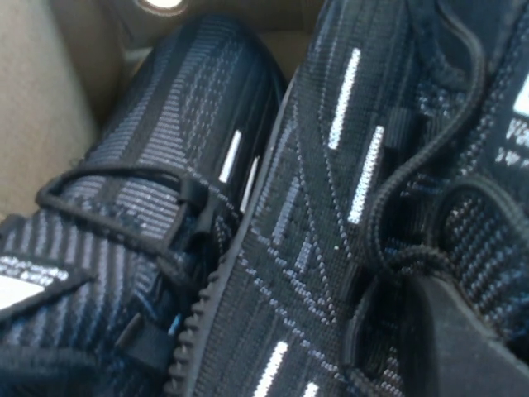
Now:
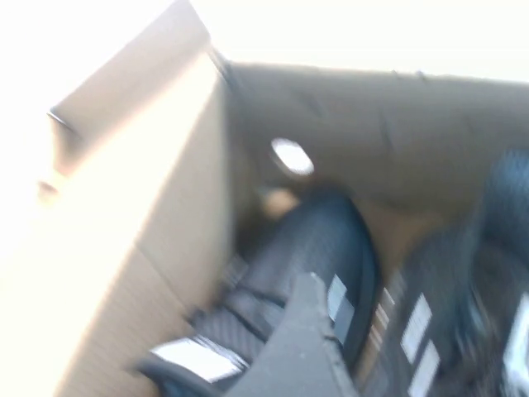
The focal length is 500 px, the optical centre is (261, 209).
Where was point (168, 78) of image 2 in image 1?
out of view
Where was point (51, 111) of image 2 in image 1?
out of view
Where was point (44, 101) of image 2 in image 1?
out of view
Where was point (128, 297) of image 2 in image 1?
out of view
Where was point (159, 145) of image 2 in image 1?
out of view
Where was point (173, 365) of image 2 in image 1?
out of view
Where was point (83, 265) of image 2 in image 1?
out of view
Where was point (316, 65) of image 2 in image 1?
out of view
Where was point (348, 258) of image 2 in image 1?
[248, 98]
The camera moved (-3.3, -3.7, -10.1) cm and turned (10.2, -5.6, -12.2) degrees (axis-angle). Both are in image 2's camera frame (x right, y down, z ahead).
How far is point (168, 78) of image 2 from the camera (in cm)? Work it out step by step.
Same point in image 1: out of view, so can't triangulate
Depth by eye ~ 36.0 cm
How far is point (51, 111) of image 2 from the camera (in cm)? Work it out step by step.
Same point in image 1: out of view, so can't triangulate
Depth by eye ~ 42.8 cm
